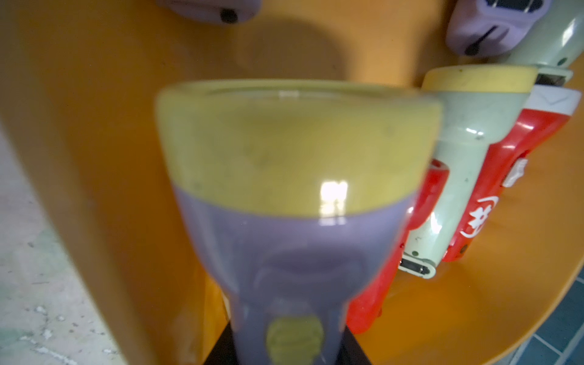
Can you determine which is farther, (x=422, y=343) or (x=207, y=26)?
(x=422, y=343)

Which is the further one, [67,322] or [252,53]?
[67,322]

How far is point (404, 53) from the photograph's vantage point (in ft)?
0.375

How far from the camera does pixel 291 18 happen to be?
0.092m

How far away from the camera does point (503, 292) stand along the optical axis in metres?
0.165

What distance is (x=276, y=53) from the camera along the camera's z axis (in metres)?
0.096

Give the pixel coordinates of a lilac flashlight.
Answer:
(297, 189)

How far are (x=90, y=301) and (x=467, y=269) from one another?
28.6 centimetres

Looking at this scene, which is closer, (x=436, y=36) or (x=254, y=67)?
(x=254, y=67)

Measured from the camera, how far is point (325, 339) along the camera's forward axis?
0.209 ft

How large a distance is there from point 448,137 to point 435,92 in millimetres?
22

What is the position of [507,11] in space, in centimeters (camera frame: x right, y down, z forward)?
(9.9, -7.7, 9.1)

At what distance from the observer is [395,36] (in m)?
0.109

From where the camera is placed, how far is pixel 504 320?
159 millimetres

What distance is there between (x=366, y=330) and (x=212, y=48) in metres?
0.189

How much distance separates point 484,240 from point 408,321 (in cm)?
9.3

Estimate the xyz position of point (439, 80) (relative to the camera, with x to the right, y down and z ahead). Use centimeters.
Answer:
(7.8, -5.4, 10.3)

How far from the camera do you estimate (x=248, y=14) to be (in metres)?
0.078
